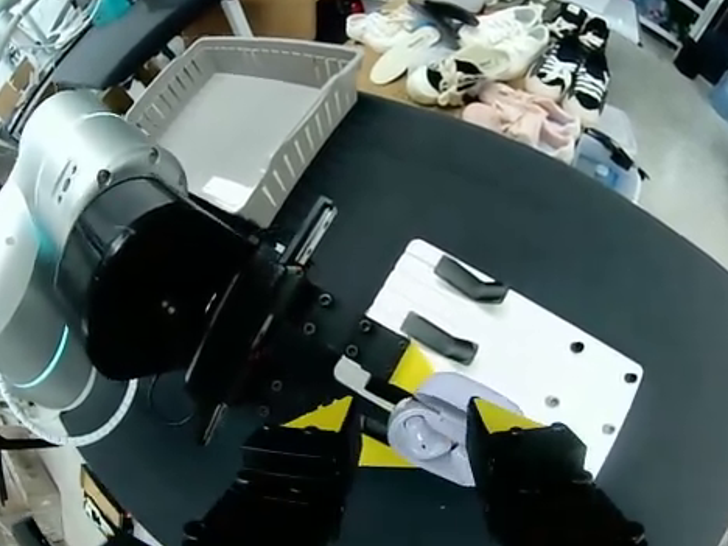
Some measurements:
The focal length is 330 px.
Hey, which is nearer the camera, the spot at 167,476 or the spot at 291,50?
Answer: The spot at 167,476.
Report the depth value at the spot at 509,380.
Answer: Roughly 276 mm.
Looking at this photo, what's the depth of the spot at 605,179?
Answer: Roughly 908 mm.
